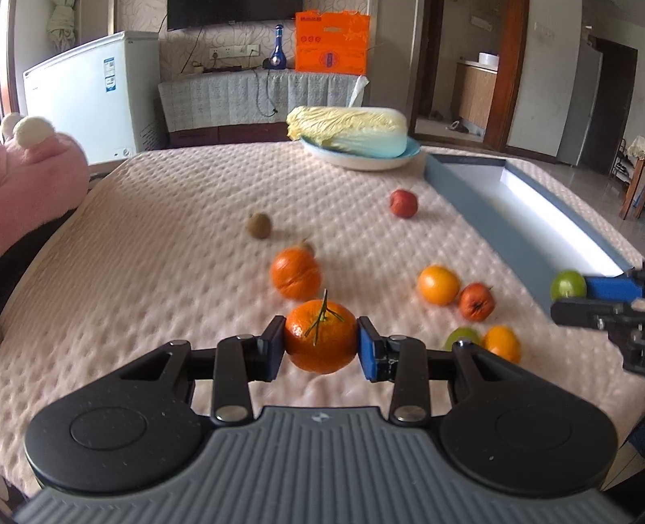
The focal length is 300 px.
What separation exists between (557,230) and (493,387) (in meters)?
0.421

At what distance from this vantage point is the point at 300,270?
21.8 centimetres

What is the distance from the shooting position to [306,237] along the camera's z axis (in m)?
0.303

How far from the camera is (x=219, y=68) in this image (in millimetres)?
1667

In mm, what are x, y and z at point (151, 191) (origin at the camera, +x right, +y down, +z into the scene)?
(-239, -97, 365)

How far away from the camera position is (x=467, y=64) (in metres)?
2.617

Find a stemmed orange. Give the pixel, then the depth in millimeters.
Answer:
(321, 341), 127 millimeters

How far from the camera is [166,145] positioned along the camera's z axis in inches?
69.95

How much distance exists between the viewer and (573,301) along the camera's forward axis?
5.19 inches

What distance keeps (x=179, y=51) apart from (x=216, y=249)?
2118 millimetres

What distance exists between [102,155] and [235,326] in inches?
71.44

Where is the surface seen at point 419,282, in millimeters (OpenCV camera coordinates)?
(79, 17, 238)

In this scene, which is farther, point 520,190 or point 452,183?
point 520,190

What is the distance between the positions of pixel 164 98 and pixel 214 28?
0.652 metres

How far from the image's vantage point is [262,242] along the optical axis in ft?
0.952

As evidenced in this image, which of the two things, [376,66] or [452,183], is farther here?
[376,66]

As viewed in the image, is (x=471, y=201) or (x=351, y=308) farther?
(x=471, y=201)

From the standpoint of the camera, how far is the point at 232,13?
1400mm
